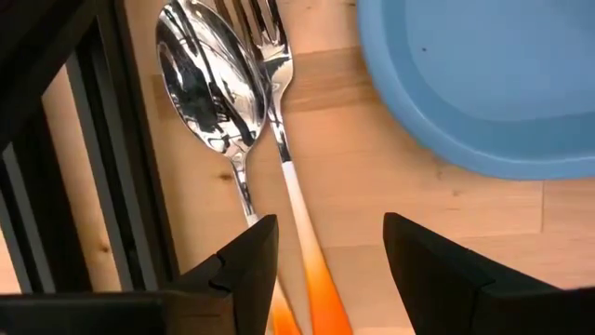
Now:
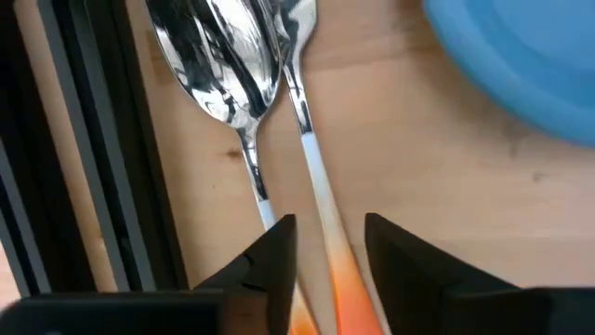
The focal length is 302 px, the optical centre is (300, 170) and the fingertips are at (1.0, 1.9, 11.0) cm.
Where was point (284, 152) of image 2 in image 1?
[267, 177]
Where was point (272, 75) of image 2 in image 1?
[259, 117]
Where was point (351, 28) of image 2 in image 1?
[319, 81]
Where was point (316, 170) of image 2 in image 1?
[294, 191]
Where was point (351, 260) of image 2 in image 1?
[322, 261]
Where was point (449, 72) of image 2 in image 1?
[390, 116]
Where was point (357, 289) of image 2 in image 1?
[327, 286]
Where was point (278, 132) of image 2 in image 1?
[262, 161]
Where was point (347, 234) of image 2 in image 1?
[318, 240]
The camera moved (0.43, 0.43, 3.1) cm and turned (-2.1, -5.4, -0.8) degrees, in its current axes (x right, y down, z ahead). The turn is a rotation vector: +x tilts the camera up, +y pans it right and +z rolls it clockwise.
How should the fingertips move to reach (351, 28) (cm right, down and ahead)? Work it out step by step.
Match in image 1: (319, 81)
Lens distortion: small
With the camera's turn undone = (319, 81) rotated by (2.1, 5.4, 0.8) degrees = (350, 68)
Parallax in y = 68 - 28 = 40 px
Pixels from centre = 68 - 170 = -102 px
Depth = (focal length * move down - pixels from centre * move ahead) / parallax = (302 * 0.43 - (-102) * 3.1) / 40 = (129.86 - (-316.2)) / 40 = 446.06 / 40 = 11.2 cm
Right of the camera = (x - centre x) * depth / focal length = (351 - 300) * 11.2 / 302 = 1.9 cm
Down from the camera = (y - centre y) * depth / focal length = (28 - 170) * 11.2 / 302 = -5.3 cm
Offset = (right, down, depth) - fingertips = (1.9, -5.3, 11.2) - (1.0, 1.9, 11.0) = (0.9, -7.2, 0.2) cm
Is that point where the fingertips would close? no
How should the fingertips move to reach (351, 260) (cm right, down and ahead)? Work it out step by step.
Match in image 1: (322, 261)
Lens distortion: small
With the camera's turn undone = (322, 261) rotated by (2.1, 5.4, 0.8) degrees = (349, 250)
Parallax in y = 250 - 260 = -10 px
Pixels from centre = 250 - 170 = 80 px
Depth = (focal length * move down - pixels from centre * move ahead) / parallax = (302 * 0.43 - 80 * 3.1) / (-10) = (129.86 - 248) / (-10) = -118.14 / (-10) = 11.8 cm
Right of the camera = (x - centre x) * depth / focal length = (351 - 300) * 11.8 / 302 = 2.0 cm
Down from the camera = (y - centre y) * depth / focal length = (260 - 170) * 11.8 / 302 = 3.5 cm
Offset = (right, down, depth) - fingertips = (2.0, 3.5, 11.8) - (1.0, 1.9, 11.0) = (1.0, 1.6, 0.8) cm
Is that point where the fingertips would close? maybe
